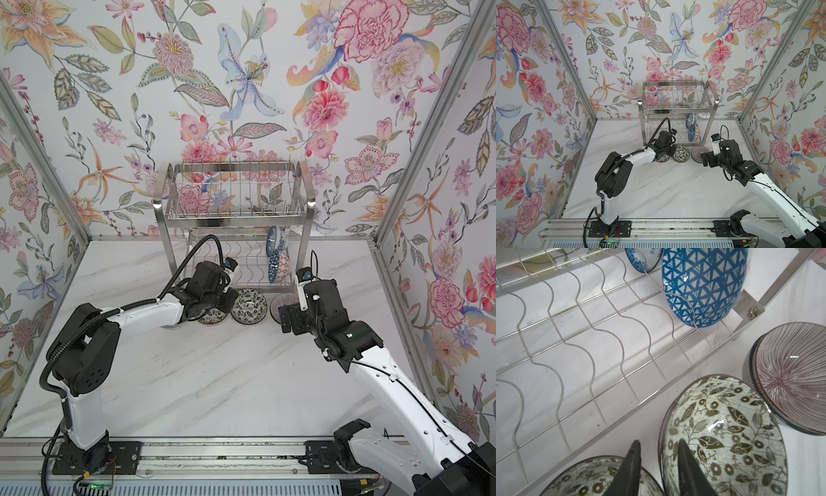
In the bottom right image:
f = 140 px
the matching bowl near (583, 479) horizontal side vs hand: Left.
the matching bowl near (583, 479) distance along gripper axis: 0.6in.
